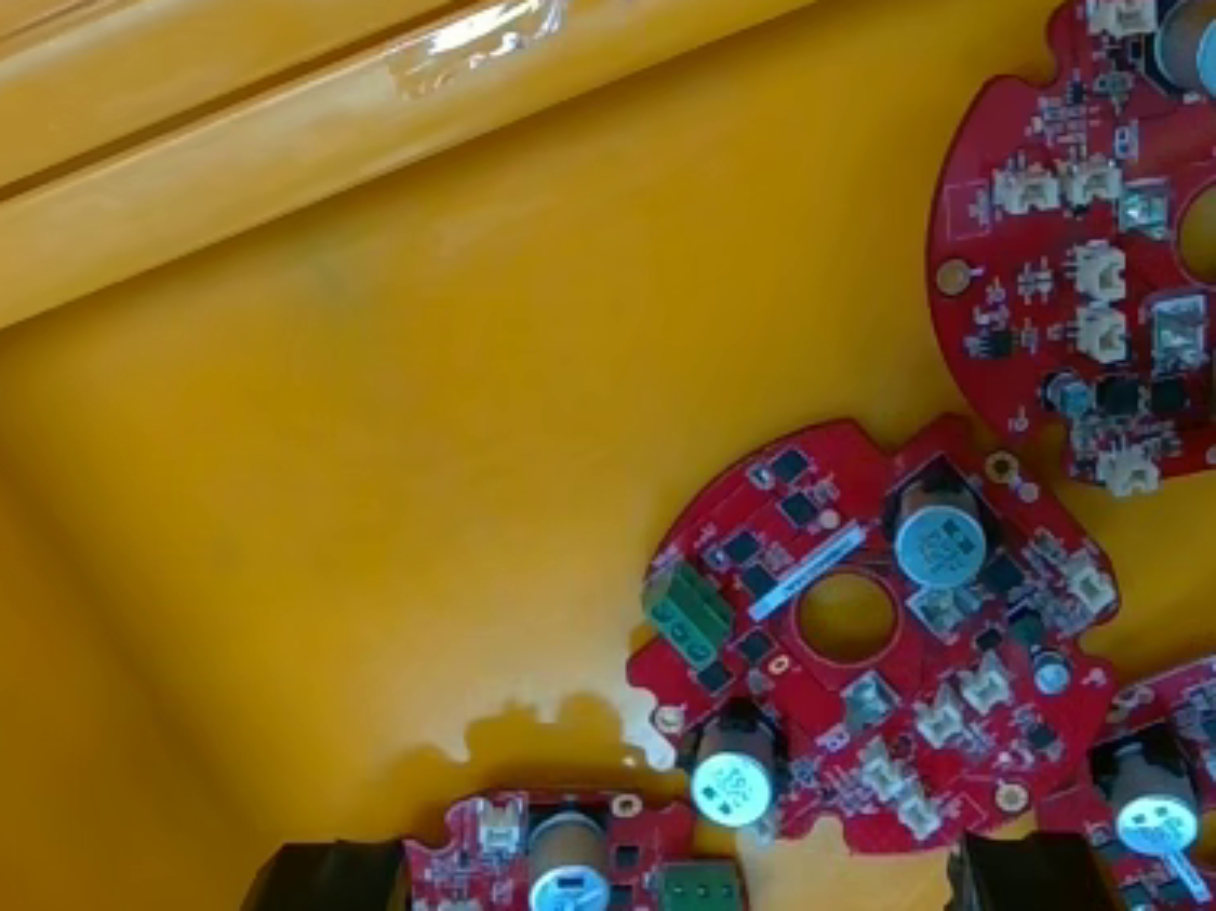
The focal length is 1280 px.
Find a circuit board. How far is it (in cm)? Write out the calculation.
Pixel: (967, 708)
Opposite edges: (716, 479), (1033, 796)
Apparent size = sqrt((1033 - 716)**2 + (796 - 479)**2) = 448 px
Actual size ~ 9.1 cm
Distance = focal length * actual size / apparent size = 1280 * 9.1 / 448 = 26.0 cm
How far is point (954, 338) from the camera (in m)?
0.219
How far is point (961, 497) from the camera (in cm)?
22.7
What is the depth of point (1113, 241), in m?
0.215
